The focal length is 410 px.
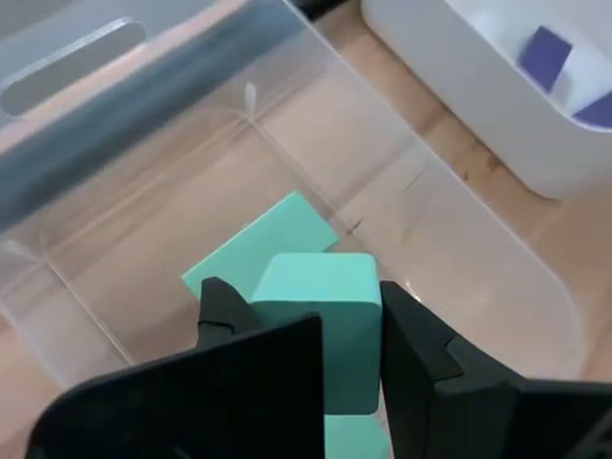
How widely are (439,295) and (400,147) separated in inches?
3.34

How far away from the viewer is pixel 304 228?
174 mm

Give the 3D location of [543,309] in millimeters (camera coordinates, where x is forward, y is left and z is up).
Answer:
(214, -129, -43)

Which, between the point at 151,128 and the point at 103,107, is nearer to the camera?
the point at 103,107

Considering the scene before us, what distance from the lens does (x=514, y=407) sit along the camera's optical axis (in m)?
0.036

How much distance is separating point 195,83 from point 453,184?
0.486 feet

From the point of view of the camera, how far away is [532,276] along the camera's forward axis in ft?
0.719

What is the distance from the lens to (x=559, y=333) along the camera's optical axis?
0.211m

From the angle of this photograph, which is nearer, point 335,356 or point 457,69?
point 335,356

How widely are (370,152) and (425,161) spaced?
1.27 inches

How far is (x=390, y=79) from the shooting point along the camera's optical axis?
0.244 metres

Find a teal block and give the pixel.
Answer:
[327, 319]

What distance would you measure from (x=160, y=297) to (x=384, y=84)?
0.557 ft

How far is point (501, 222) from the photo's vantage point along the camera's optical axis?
0.742ft

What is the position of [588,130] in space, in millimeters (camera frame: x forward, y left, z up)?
(177, -127, 45)

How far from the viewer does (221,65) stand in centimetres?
21.6

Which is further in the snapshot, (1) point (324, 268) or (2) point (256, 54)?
(2) point (256, 54)

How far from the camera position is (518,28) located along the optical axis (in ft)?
0.865
